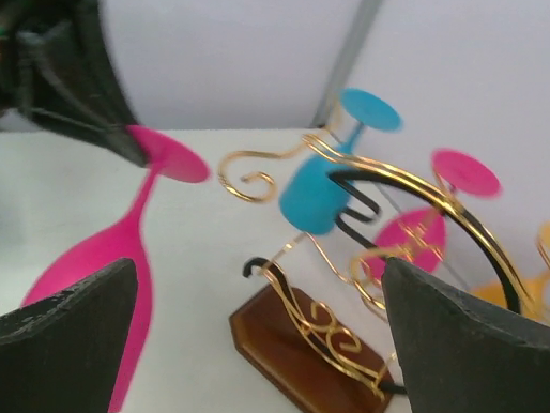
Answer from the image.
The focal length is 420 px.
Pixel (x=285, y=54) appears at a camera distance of 88 centimeters.
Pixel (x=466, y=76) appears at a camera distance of 72 centimeters.
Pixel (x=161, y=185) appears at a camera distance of 68 centimeters.
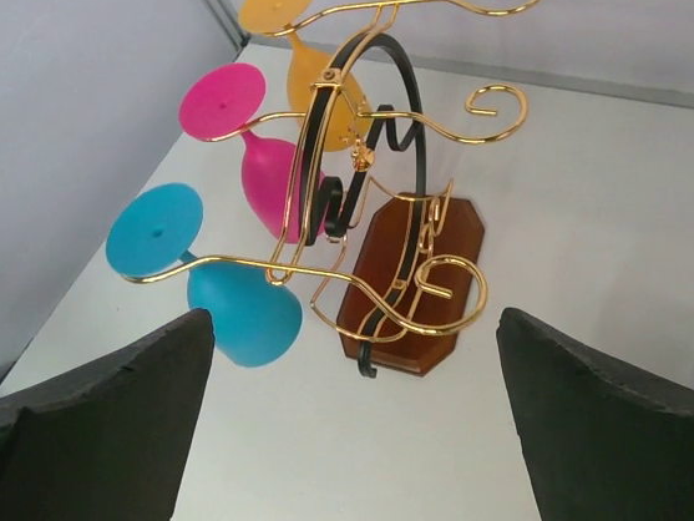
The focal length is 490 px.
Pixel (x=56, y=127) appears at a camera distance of 73 centimeters.
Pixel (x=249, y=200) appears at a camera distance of 47 centimeters.
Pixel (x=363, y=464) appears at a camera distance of 49 centimeters.
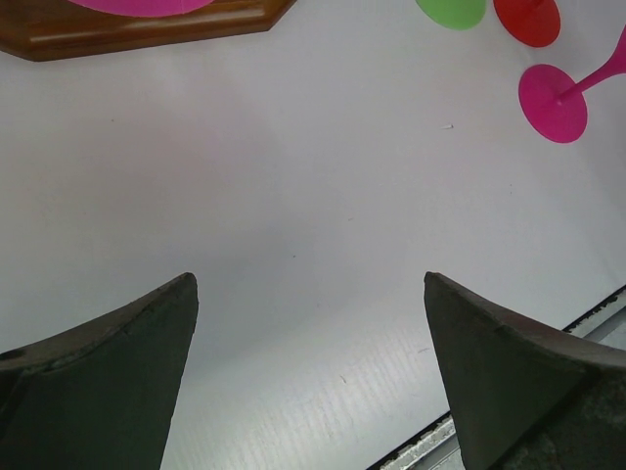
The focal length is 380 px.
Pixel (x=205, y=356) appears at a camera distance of 21 centimeters.
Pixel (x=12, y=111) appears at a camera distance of 21 centimeters.
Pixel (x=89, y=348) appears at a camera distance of 8 centimeters.
